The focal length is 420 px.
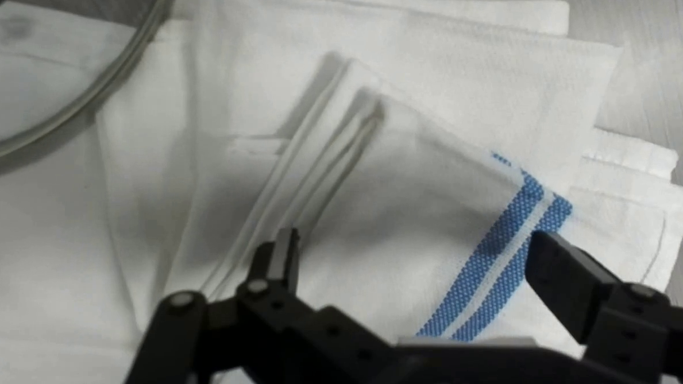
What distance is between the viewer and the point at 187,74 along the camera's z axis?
163 mm

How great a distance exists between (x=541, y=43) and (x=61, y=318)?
239mm

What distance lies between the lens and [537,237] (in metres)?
0.156

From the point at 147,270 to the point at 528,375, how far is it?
157mm

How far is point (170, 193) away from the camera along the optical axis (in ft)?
0.572

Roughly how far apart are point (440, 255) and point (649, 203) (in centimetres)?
10.6

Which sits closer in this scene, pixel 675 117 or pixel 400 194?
pixel 400 194

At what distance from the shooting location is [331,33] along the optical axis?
159 mm

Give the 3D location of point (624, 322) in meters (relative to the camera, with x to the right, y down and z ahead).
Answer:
(0.065, 0.030, 0.098)

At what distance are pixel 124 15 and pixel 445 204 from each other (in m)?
0.143

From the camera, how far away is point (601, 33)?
181 millimetres

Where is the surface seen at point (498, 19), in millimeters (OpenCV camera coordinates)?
(60, -67, 165)

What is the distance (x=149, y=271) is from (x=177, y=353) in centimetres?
10.8

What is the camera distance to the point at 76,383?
0.665 feet

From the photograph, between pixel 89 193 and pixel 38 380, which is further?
pixel 38 380

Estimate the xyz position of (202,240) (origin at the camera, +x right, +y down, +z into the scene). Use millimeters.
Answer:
(-56, 20, 170)

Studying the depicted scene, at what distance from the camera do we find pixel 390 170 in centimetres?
16.5

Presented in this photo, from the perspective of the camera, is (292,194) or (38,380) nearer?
(292,194)

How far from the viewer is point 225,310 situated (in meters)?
0.111

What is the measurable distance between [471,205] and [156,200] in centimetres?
13.0

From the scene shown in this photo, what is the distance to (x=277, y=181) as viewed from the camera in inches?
6.40
